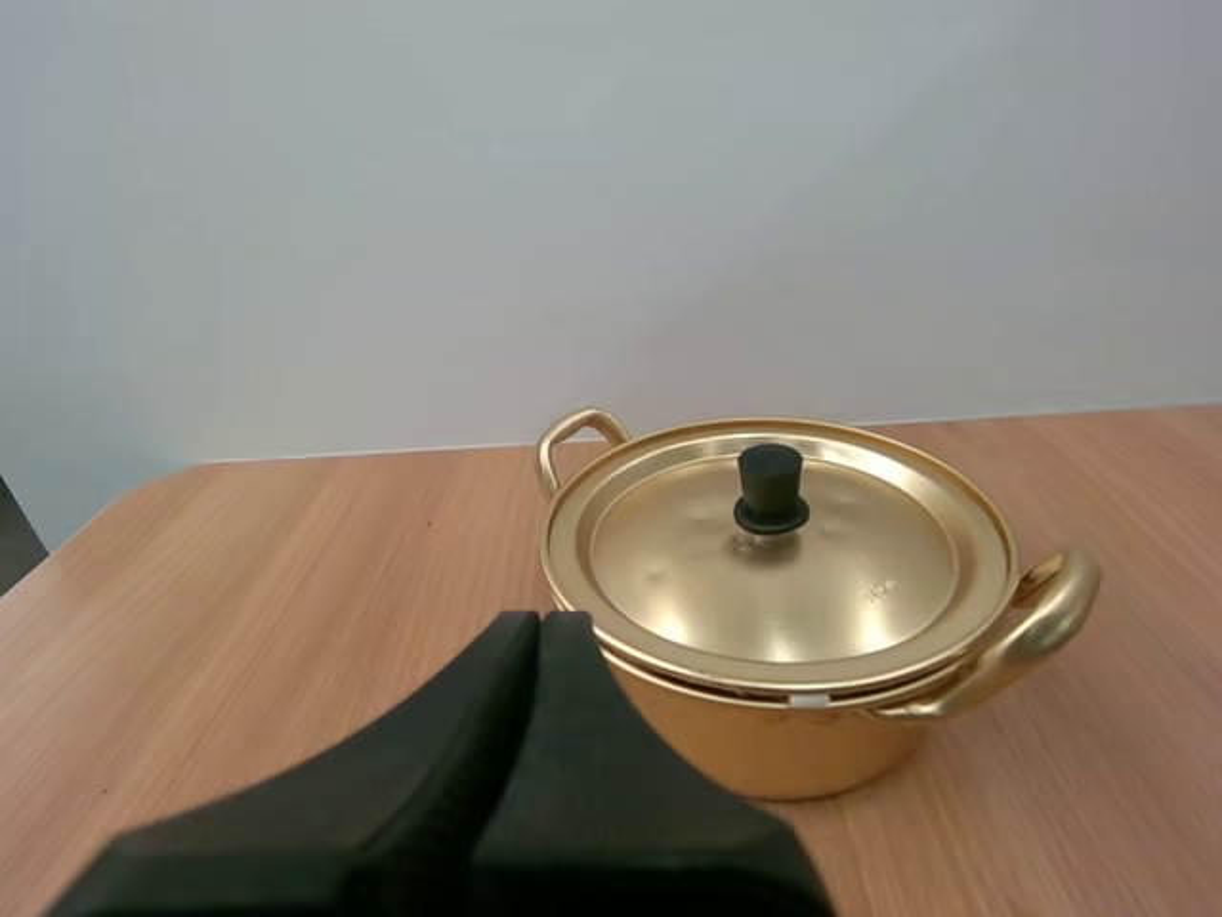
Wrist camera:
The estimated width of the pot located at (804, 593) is 15.2 centimeters.
